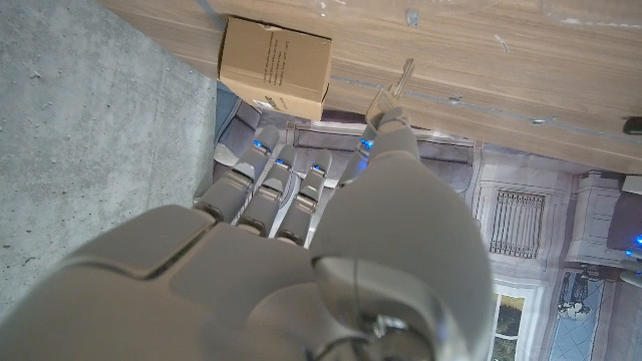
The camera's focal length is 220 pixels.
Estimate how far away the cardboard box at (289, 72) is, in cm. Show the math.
Actual size ≈ 15.3 cm
Edges: (220, 56), (328, 81)
Apparent size = √((328 - 220)² + (81 - 56)²) = 111 px
Depth = focal length · actual size / apparent size = 220 · 15.3 / 111 = 30.3 cm
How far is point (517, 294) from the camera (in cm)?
72.5
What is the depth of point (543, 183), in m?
0.698
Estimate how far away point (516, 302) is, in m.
0.726
